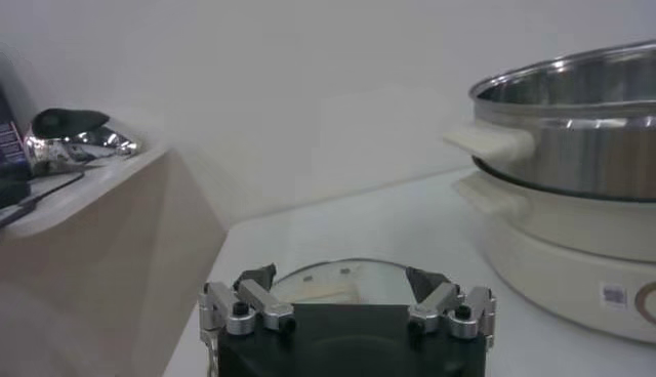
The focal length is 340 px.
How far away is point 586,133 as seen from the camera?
0.244 metres

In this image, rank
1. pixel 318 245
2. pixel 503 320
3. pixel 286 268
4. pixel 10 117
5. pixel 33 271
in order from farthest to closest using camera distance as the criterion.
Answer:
pixel 33 271
pixel 10 117
pixel 318 245
pixel 286 268
pixel 503 320

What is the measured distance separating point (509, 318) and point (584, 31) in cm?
57.6

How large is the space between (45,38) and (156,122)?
0.740ft

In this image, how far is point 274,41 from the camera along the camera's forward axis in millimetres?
611

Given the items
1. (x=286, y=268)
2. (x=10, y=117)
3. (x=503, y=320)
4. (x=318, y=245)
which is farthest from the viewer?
(x=10, y=117)

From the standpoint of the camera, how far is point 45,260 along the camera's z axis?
763mm

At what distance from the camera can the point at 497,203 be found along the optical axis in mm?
318

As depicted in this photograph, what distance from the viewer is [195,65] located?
0.623 metres

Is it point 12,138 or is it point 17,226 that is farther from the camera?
point 12,138

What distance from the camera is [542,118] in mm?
264

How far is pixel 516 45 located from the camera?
62.4cm

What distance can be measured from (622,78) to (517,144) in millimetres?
258

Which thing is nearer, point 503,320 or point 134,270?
point 503,320

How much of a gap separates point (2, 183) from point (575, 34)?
3.143ft

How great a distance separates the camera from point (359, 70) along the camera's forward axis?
635mm

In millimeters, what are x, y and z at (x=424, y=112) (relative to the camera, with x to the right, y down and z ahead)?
(189, -154, 668)

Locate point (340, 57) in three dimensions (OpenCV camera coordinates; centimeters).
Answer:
(2.1, -24.5, 62.5)

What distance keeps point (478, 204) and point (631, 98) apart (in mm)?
270

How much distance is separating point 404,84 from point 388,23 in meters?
0.113

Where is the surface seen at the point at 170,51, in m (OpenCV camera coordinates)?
(-0.291, -0.252, 0.612)

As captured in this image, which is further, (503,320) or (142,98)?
(142,98)

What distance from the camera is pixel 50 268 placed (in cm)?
77.1
